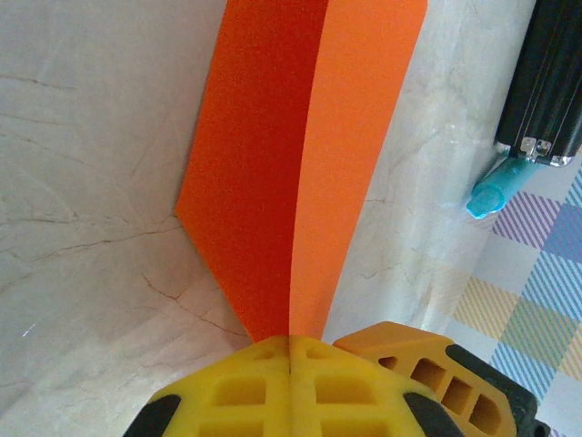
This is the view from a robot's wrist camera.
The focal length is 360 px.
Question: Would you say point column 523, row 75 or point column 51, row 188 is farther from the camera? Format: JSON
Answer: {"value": "point column 523, row 75"}

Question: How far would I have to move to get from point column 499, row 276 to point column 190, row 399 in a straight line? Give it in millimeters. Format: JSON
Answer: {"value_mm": 690}

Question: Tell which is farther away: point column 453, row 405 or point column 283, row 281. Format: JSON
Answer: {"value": "point column 453, row 405"}

